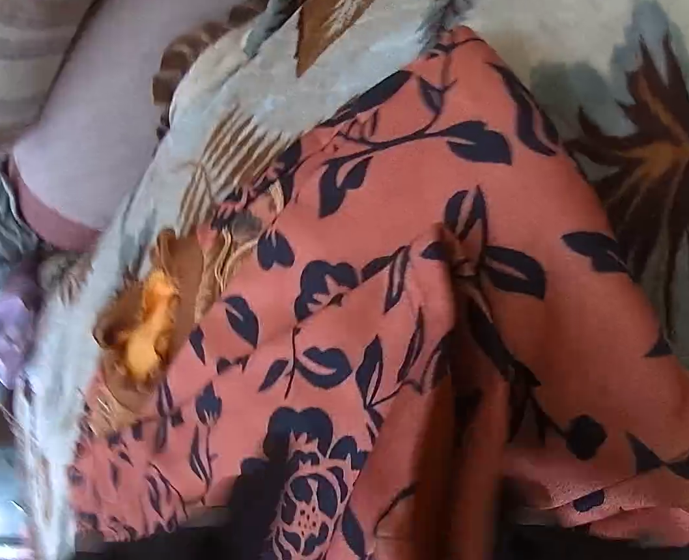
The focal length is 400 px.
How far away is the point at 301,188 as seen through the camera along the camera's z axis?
0.502 feet

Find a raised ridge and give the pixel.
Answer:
(414, 439)

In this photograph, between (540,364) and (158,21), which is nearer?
(540,364)

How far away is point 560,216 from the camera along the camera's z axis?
3.51 inches

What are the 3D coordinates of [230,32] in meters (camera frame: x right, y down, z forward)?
(-0.110, -0.242, 0.323)

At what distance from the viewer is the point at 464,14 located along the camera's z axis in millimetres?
155

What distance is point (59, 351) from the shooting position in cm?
46.7

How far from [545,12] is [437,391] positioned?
158 millimetres

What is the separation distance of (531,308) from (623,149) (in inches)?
2.44

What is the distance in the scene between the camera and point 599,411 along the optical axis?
7.6 centimetres

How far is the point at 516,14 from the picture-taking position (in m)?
0.134

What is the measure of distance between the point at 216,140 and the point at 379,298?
0.735 feet

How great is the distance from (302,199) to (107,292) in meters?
0.317

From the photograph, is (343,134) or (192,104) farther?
(192,104)

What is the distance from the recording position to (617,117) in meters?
0.098

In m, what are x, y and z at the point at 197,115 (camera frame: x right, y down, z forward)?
(-0.134, -0.154, 0.329)

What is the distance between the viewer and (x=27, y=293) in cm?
49.4

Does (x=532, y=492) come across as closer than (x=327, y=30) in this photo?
Yes
